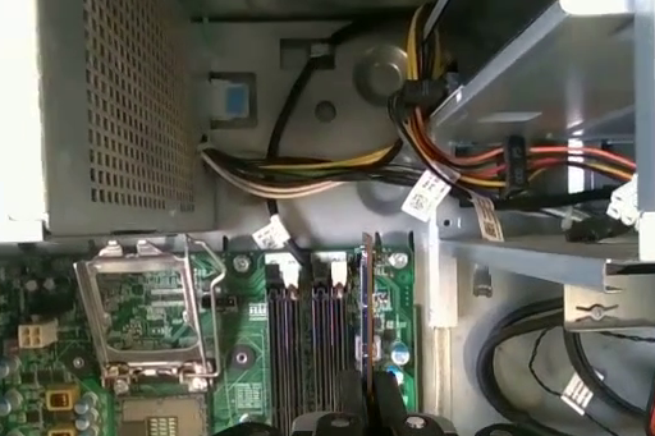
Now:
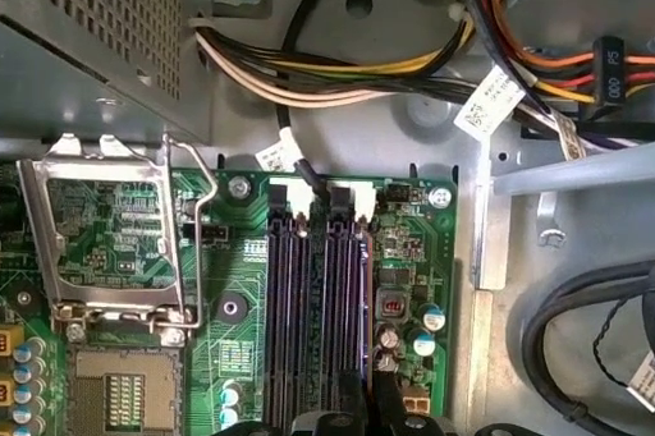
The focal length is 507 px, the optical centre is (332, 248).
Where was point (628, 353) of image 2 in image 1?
[559, 369]
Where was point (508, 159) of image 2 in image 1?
[451, 224]
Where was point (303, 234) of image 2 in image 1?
[295, 298]
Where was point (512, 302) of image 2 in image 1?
[466, 333]
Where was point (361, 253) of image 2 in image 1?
[340, 309]
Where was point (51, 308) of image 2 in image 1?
[102, 370]
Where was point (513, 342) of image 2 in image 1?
[469, 366]
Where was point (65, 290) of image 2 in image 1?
[112, 355]
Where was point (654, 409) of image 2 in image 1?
[583, 412]
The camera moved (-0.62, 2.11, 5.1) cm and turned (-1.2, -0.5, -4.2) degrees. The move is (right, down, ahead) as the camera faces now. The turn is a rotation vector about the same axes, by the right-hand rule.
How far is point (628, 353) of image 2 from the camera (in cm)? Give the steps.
Match in image 1: (559, 369)
Lens distortion: small
Corrected for the turn = (559, 369) rotated by (1.2, 0.5, 4.2) degrees = (554, 375)
Shift in x = 554 - 628 = -74 px
Pixels from centre = 554 - 332 = 222 px
Depth = (focal length * move right - pixels from centre * move ahead) / shift = (507 * (-0.62) - 222 * 5.1) / (-74) = (-314.34 - 1132.2) / (-74) = -1446.54 / (-74) = 19.5 cm
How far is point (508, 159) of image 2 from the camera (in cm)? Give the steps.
Match in image 1: (451, 224)
Lens distortion: small
Corrected for the turn = (451, 224) rotated by (1.2, 0.5, 4.2) degrees = (458, 222)
Shift in y = 222 - 159 = 63 px
Pixels from centre = 222 - 248 = -26 px
Depth = (focal length * move down - pixels from centre * move ahead) / shift = (507 * 2.11 - (-26) * 5.1) / 63 = (1069.77 - (-132.6)) / 63 = 1202.37 / 63 = 19.1 cm
